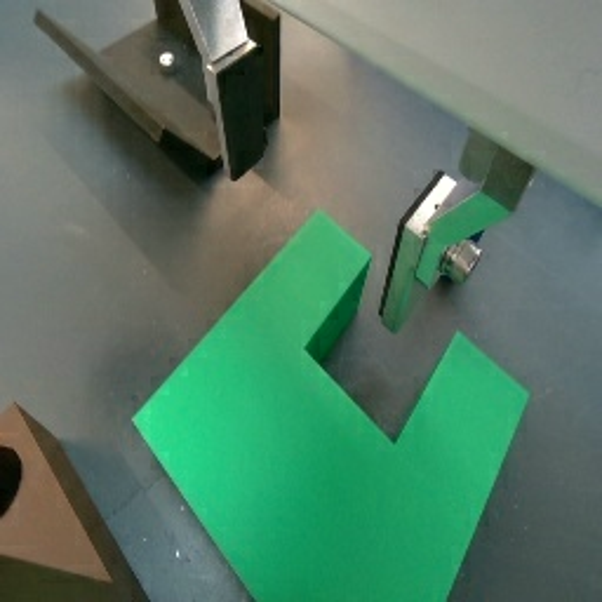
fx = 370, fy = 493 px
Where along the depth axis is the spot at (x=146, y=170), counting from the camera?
21.4 centimetres
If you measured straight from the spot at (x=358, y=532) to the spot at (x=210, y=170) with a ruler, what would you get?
16.8 centimetres
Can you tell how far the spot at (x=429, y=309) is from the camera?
18.2 centimetres
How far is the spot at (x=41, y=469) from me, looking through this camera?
11.5 centimetres
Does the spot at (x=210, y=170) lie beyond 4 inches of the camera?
Yes
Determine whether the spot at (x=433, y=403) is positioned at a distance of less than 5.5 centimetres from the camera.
No
